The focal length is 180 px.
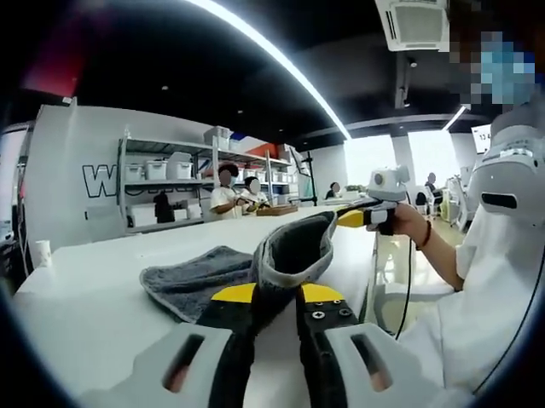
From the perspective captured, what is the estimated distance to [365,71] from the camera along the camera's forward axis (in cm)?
221.1

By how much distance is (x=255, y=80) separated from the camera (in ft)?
8.050

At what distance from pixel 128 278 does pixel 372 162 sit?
605.3 cm

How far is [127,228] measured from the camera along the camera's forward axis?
1561 mm

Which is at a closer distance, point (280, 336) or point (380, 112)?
point (280, 336)

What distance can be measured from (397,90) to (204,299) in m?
4.463

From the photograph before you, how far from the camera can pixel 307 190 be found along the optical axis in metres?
2.457

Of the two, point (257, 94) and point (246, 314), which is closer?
point (246, 314)

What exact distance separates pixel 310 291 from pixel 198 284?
210 millimetres

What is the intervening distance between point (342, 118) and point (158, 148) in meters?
4.372

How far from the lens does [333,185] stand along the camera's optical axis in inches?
194.55

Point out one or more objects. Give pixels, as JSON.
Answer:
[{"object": "white table", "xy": [76, 280]}, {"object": "grey towel", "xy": [203, 278]}]

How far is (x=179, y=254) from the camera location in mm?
493

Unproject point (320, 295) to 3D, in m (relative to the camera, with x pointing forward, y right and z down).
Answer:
(0.086, 0.026, 0.050)

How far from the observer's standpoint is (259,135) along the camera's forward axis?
15.044 ft

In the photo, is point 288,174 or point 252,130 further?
point 288,174

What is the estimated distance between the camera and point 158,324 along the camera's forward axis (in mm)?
155

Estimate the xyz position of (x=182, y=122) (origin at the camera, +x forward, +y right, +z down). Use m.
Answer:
(2.849, -1.716, -1.547)
